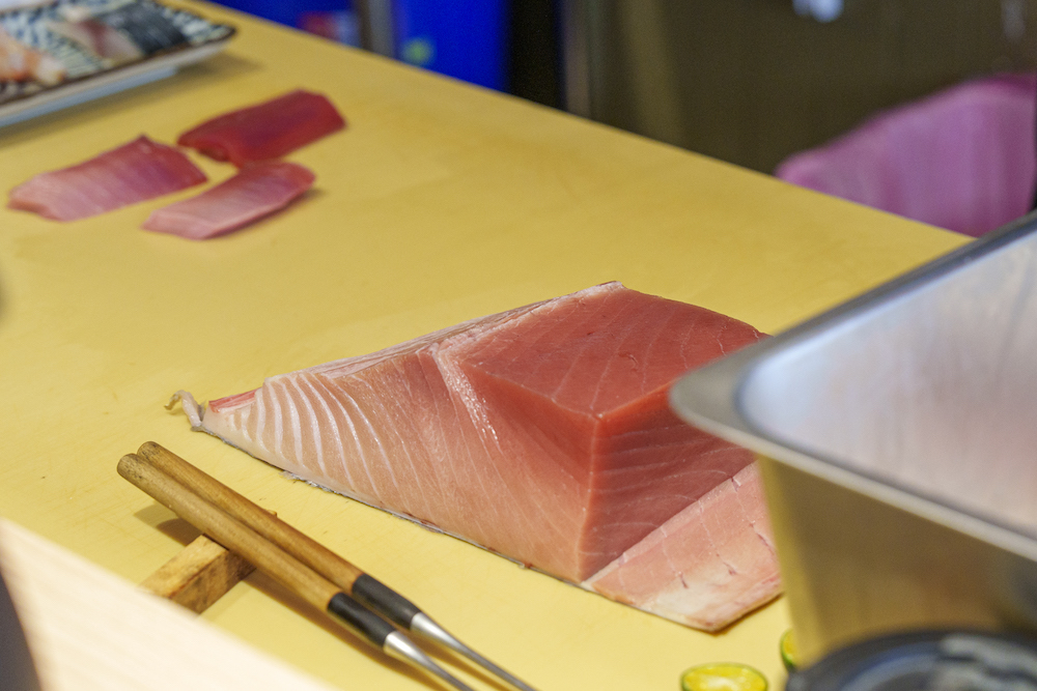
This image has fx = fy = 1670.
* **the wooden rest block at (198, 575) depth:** 67.1 cm
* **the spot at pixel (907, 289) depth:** 60.7 cm
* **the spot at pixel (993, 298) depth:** 64.9 cm
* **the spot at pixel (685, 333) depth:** 73.5 cm
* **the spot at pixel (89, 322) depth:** 89.7 cm
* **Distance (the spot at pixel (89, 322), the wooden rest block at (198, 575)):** 27.0 cm
